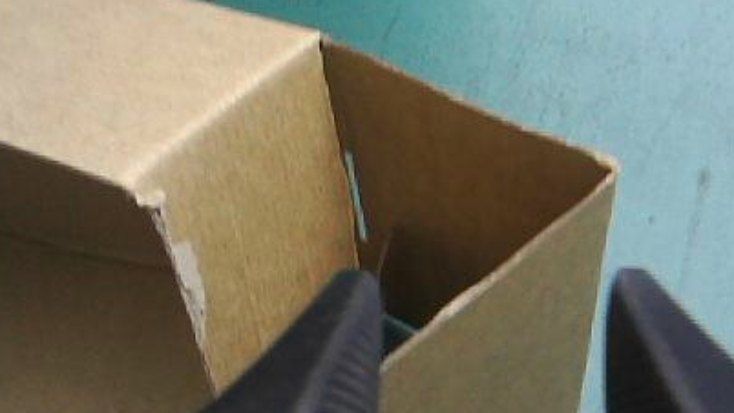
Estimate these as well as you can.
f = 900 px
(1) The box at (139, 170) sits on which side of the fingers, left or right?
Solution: Left, I think.
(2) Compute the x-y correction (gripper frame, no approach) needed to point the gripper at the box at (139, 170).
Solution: Move the gripper 0.094 m to the left and 0.034 m down.
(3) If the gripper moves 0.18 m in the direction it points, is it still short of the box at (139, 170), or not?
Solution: no
